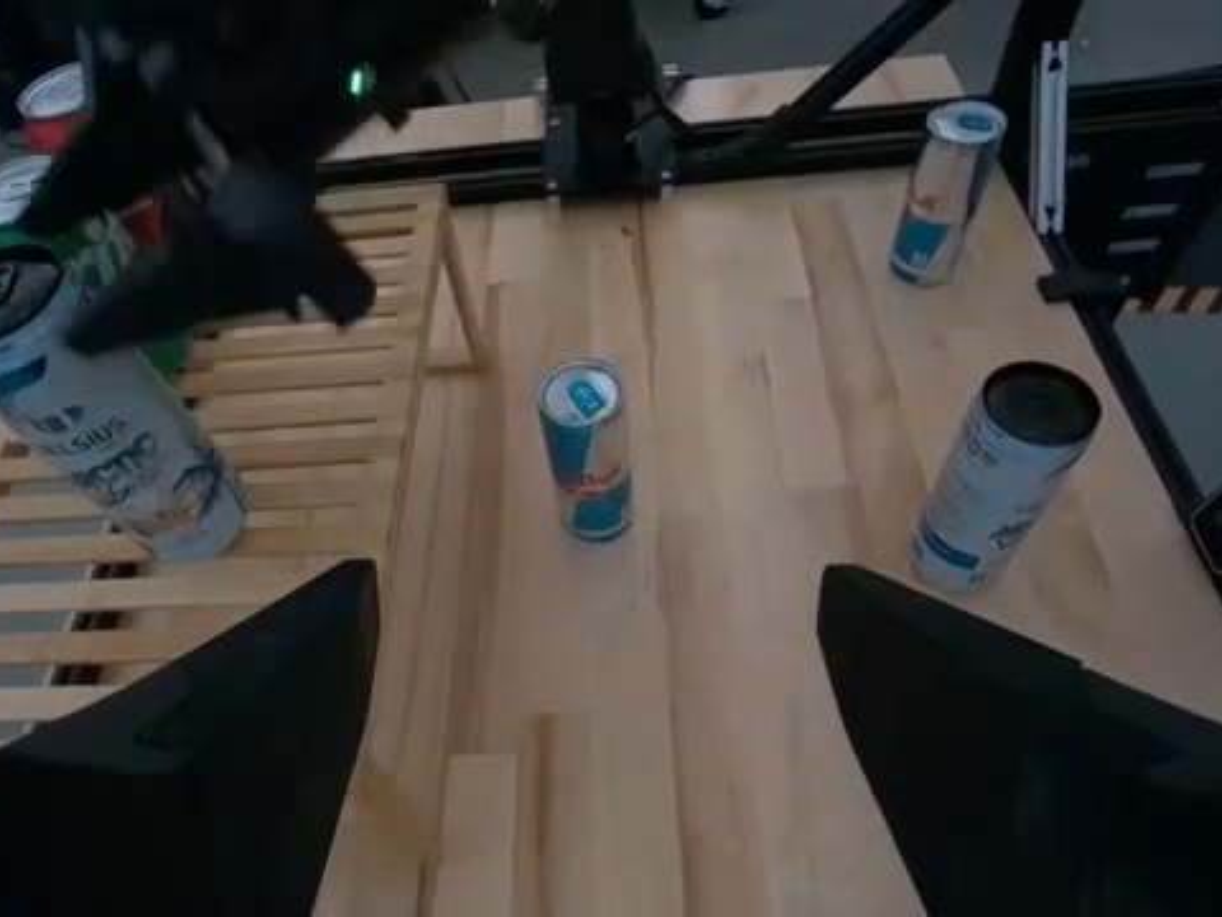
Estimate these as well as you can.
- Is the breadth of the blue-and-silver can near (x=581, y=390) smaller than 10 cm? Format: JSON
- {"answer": true}
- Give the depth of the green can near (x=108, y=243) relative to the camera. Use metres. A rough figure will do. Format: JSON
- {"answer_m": 0.41}
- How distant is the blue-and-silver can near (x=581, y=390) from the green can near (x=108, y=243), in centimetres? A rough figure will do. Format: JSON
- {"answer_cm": 26}
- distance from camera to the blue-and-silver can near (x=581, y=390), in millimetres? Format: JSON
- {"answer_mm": 483}
